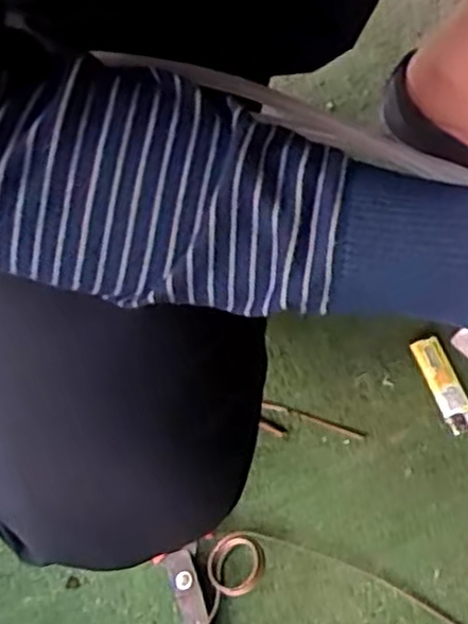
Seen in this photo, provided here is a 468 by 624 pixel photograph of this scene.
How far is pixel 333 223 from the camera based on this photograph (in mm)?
277

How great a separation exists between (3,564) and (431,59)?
0.53 meters

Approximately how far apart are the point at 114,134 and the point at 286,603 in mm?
390

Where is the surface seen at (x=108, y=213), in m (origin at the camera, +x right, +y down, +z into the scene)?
(-0.044, -0.035, 0.287)

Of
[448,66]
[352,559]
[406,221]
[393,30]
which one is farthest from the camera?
[393,30]

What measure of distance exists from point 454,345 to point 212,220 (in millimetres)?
354

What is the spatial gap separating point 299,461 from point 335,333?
0.11m

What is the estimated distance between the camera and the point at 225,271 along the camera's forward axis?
0.29m

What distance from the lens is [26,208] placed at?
0.29 metres

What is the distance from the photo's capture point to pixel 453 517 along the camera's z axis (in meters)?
0.56

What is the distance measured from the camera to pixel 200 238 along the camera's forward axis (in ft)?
0.93

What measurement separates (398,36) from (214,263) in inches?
25.25

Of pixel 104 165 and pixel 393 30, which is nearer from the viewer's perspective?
pixel 104 165

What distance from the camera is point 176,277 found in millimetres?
293

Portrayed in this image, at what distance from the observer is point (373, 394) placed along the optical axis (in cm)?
60.3

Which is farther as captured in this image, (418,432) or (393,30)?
(393,30)

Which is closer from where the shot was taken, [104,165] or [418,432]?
[104,165]

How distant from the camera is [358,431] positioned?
58.7 cm

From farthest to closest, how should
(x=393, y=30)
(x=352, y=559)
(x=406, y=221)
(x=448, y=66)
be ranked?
(x=393, y=30) → (x=448, y=66) → (x=352, y=559) → (x=406, y=221)

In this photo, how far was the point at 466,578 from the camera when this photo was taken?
0.54 meters

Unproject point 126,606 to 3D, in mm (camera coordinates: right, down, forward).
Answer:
(-79, 220, 579)

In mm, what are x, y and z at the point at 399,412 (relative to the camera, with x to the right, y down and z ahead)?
(130, 78, 597)
